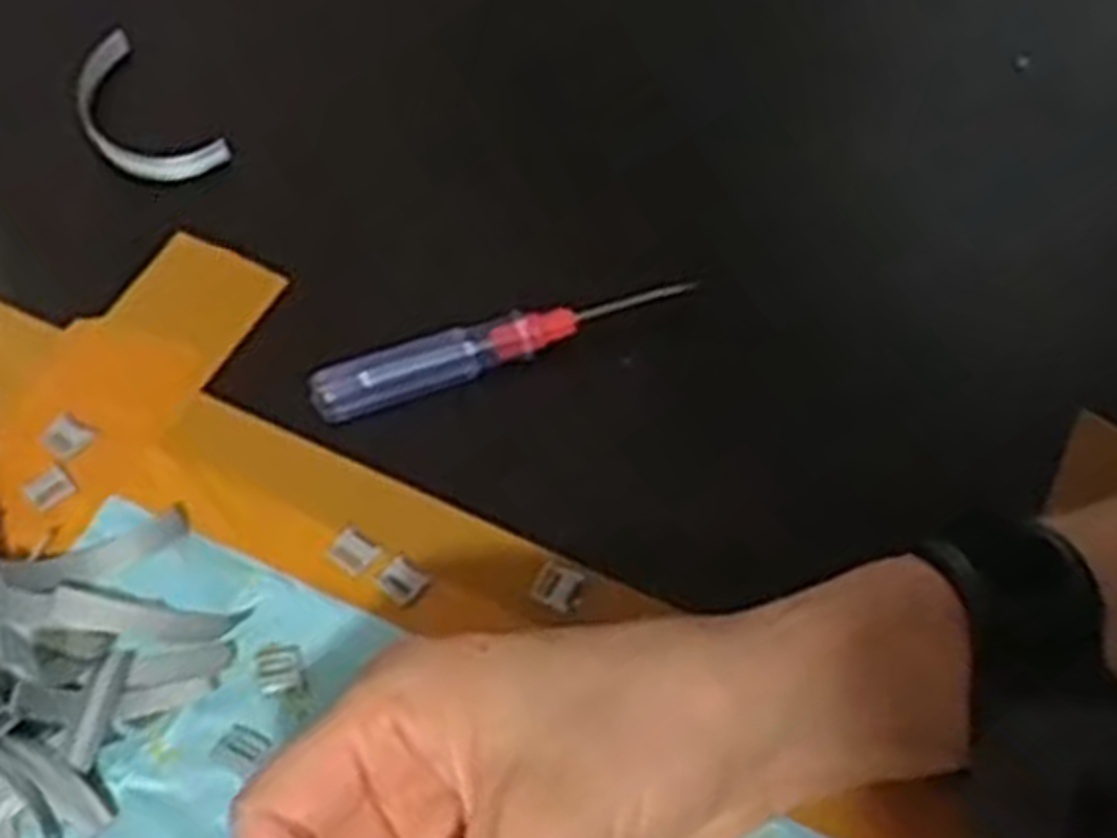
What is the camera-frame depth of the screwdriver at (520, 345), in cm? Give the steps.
Edge pixels: (313, 406), (690, 281)
Real size across the line of sight ≈ 12.2 cm
Apparent size = √((690 − 313)² + (406 − 281)²) = 397 px
Focal length ≈ 1470 px
Depth = focal length × real size ÷ apparent size = 1470 × 12.2 ÷ 397 = 45.2 cm
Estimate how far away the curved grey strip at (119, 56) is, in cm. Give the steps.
Edge pixels: (88, 52), (205, 178)
Real size across the line of sight ≈ 5.8 cm
Apparent size = √((205 − 88)² + (178 − 52)²) = 172 px
Depth = focal length × real size ÷ apparent size = 1470 × 5.8 ÷ 172 = 49.6 cm
